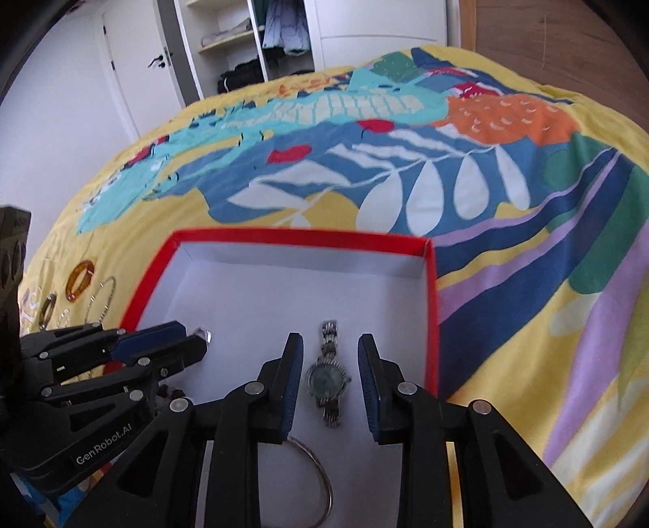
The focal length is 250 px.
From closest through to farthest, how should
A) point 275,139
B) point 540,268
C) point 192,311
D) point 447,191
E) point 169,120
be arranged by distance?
point 540,268, point 192,311, point 447,191, point 275,139, point 169,120

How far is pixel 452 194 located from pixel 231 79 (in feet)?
5.212

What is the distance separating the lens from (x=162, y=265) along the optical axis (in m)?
0.177

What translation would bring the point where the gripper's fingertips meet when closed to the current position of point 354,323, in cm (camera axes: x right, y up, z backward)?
(1.4, 0.7, -2.7)

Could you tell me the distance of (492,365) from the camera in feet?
0.355

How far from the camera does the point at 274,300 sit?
17.5 centimetres

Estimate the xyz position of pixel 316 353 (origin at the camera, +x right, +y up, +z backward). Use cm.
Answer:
(-0.8, -4.7, -14.9)

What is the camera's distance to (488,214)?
183 millimetres

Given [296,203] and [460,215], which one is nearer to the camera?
[460,215]

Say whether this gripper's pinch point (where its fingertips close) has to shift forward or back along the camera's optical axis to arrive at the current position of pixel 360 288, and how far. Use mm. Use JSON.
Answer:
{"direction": "forward", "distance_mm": 40}

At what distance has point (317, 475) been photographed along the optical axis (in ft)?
0.344

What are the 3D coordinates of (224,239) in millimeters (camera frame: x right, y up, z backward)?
(-81, 29, -179)

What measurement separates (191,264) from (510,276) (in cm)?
26.2

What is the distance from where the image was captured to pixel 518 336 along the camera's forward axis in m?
0.113

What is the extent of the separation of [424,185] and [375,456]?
0.747 ft

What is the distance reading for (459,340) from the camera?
0.125 meters

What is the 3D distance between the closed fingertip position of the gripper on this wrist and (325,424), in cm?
4.6

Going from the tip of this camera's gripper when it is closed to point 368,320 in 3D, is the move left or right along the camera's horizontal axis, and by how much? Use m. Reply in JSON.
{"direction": "right", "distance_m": 0.023}

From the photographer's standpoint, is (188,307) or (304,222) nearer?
(188,307)

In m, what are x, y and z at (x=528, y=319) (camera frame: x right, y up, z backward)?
(0.121, -0.025, -0.116)

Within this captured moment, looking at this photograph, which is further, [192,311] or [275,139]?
[275,139]

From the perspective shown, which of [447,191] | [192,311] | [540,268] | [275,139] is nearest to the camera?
[540,268]

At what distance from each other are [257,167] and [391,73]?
0.639m

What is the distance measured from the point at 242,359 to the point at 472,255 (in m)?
0.177

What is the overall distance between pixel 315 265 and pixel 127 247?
0.269m

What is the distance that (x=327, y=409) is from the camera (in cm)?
12.4

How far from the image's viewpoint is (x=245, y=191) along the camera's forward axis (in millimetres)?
255
